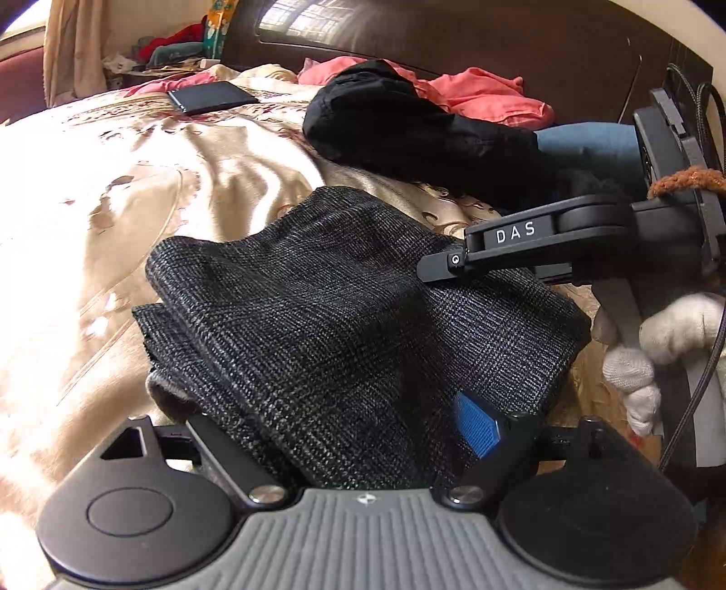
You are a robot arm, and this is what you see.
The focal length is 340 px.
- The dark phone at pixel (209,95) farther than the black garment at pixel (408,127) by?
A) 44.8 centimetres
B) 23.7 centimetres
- B
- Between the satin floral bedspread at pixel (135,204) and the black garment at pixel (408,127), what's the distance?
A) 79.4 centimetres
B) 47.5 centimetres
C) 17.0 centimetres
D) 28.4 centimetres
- D
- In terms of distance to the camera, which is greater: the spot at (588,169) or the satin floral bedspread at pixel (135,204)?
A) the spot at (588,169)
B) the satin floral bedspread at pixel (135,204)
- A
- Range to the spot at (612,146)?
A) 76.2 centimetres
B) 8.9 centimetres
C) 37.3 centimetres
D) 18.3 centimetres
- C
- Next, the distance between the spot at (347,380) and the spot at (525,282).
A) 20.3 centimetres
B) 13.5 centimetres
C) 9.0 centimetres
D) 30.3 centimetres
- B
